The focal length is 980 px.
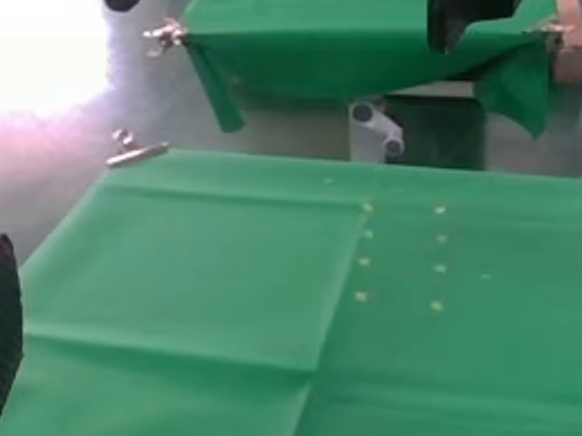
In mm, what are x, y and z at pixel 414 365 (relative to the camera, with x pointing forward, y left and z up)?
(837, -104, -125)

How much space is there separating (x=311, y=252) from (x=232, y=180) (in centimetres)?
15.6

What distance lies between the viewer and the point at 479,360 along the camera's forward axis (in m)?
0.845

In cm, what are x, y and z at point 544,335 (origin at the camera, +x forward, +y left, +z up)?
(87.1, -22.4, -10.4)

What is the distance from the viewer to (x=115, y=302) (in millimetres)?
903

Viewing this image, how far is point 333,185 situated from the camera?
1.079 meters

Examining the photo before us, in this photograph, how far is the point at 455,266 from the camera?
0.956 metres

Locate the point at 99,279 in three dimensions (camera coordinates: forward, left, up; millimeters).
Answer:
(929, 182, -59)

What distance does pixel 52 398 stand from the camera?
792 millimetres

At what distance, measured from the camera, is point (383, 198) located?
1.056 meters

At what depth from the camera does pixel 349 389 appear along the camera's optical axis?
810 mm

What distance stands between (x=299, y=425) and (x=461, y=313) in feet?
0.675

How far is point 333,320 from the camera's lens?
0.882m

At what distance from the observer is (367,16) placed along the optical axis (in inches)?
60.71
